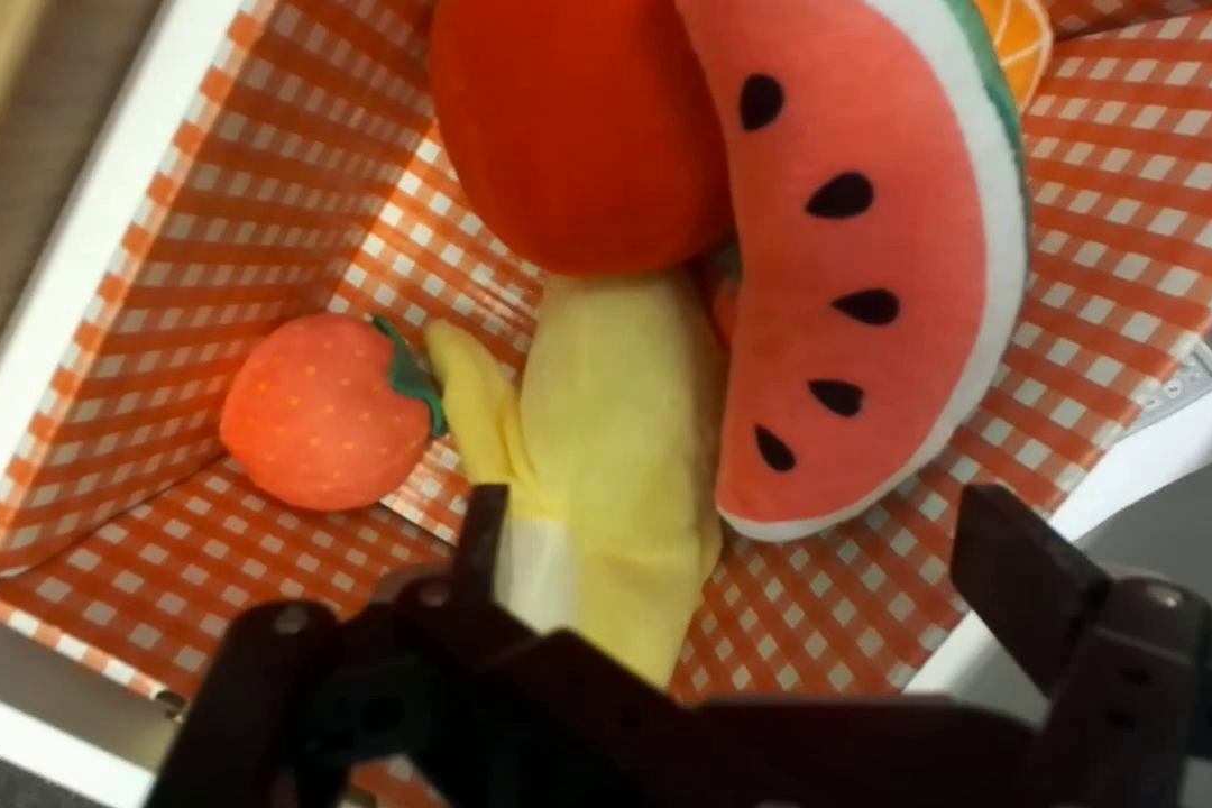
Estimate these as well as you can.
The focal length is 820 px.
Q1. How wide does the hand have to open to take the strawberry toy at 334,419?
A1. 0.053 m, roughly.

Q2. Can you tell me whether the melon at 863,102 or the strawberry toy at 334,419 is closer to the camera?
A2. The melon, by the look of it.

